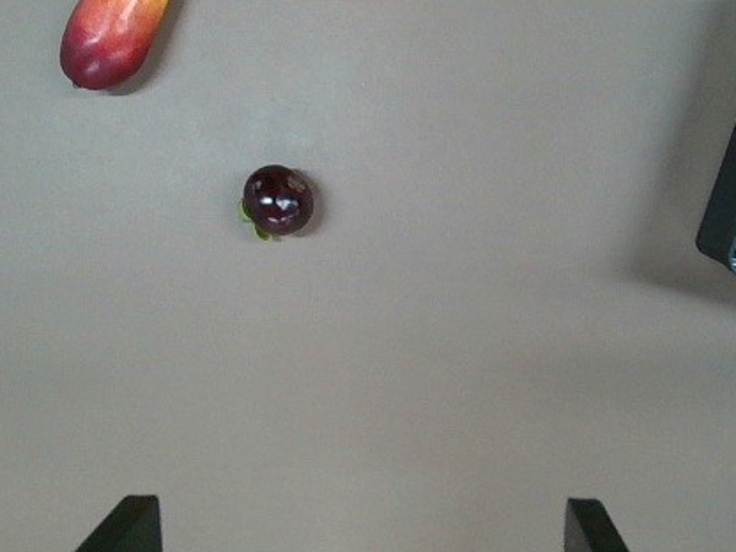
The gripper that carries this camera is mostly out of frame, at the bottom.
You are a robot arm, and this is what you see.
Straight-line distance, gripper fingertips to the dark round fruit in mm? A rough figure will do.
441 mm
